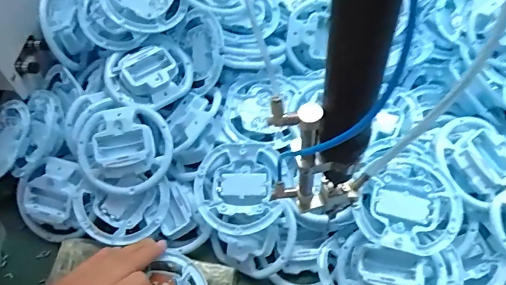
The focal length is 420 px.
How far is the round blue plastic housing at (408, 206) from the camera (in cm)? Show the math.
Edge pixels: (352, 210), (463, 211)
Physical size ~ 11.4 cm
Size in the image = sqrt((463 - 352)**2 + (211 - 210)**2) = 111 px
Depth = focal length * physical size / size in the image = 420 * 11.4 / 111 = 43.1 cm
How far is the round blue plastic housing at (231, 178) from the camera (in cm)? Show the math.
Edge pixels: (237, 143), (237, 235)
Physical size ~ 10.3 cm
Size in the image = 235 - 143 = 92 px
Depth = focal length * physical size / size in the image = 420 * 10.3 / 92 = 47.0 cm
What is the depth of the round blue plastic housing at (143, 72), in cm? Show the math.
Edge pixels: (104, 72), (194, 72)
Physical size ~ 10.9 cm
Size in the image = 194 - 104 = 90 px
Depth = focal length * physical size / size in the image = 420 * 10.9 / 90 = 50.9 cm
